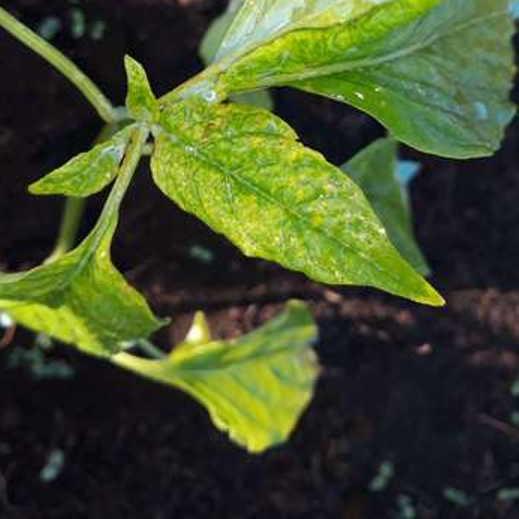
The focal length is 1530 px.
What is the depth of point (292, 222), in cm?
34.0
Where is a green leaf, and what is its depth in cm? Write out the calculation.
Pixel: (277, 198)
Edge pixels: (160, 120), (441, 302)
Span in pixels = sqrt((441 - 160)**2 + (302 - 120)**2) = 335 px
Real span ~ 7.5 cm
Distance from the camera = focal length * real span / span in pixels = 1530 * 7.5 / 335 = 34.3 cm
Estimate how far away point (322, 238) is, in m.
0.335
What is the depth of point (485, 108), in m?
0.420
